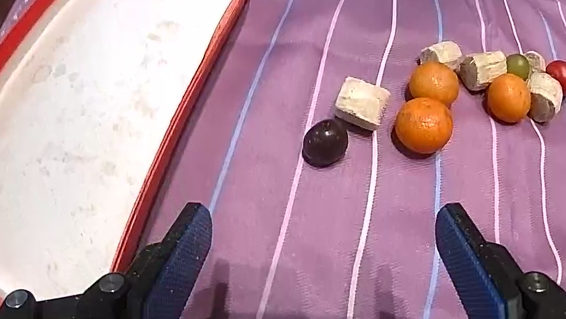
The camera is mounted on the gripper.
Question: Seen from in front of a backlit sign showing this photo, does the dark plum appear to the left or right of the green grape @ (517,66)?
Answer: left

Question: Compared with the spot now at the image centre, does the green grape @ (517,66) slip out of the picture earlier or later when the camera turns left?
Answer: earlier

